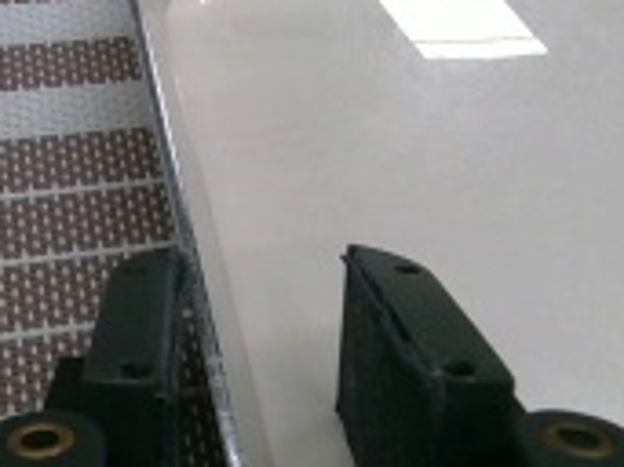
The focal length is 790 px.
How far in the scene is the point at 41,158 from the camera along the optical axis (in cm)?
13.0

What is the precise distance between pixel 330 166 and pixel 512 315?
39 mm

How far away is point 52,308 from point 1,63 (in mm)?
52

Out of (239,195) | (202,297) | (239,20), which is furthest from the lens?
(239,20)

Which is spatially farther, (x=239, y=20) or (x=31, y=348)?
(x=239, y=20)

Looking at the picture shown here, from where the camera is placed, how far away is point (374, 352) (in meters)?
0.09

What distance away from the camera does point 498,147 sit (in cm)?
15.2

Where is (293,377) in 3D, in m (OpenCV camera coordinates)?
(-0.003, 0.021, 0.116)

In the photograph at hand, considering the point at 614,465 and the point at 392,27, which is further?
the point at 392,27

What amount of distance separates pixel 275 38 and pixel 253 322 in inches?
2.46

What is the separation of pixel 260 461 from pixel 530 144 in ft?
0.27

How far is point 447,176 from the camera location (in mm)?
145

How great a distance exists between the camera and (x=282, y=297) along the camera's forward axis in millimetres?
123

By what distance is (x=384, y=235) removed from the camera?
0.439 ft

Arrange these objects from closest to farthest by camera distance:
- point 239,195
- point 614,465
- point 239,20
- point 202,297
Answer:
point 614,465, point 202,297, point 239,195, point 239,20

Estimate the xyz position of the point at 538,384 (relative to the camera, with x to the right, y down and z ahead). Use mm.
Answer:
(33, 23, 123)

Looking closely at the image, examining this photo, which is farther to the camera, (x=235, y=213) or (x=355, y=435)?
(x=235, y=213)

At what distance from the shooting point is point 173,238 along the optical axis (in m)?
0.13

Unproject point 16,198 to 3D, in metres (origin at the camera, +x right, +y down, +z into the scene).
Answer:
(-0.048, -0.006, 0.124)

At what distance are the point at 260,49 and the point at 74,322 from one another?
0.07 m

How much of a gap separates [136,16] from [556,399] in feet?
0.29

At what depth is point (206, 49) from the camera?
5.89 inches

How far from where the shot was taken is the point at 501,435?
73 millimetres
